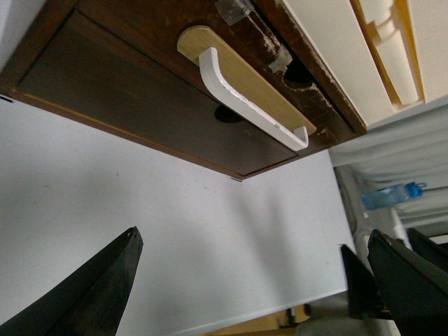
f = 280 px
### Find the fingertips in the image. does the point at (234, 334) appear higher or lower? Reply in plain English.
In the image, the point at (234, 334) appears lower than the fingertips.

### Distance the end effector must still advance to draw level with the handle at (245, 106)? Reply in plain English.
Projected onto the approach axis, the distance from the fingertips to the handle at (245, 106) comes to 14.1 cm.

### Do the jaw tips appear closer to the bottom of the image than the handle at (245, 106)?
Yes.

